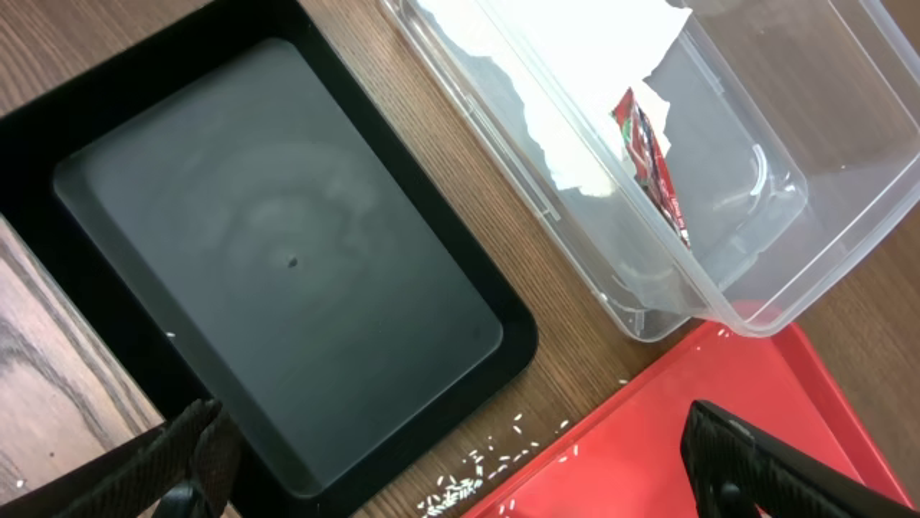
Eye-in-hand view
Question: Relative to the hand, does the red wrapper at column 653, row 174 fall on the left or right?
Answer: To reach the red wrapper at column 653, row 174, the hand has to go right.

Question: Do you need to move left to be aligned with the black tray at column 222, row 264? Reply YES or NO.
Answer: YES

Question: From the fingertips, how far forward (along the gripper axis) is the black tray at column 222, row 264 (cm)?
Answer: Looking down the gripper's axis, the fingertips are behind the black tray at column 222, row 264 by 18.2 centimetres.

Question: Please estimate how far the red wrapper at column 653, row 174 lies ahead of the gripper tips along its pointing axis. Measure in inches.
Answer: The approach-axis offset between the TCP and the red wrapper at column 653, row 174 is 7.7 inches.

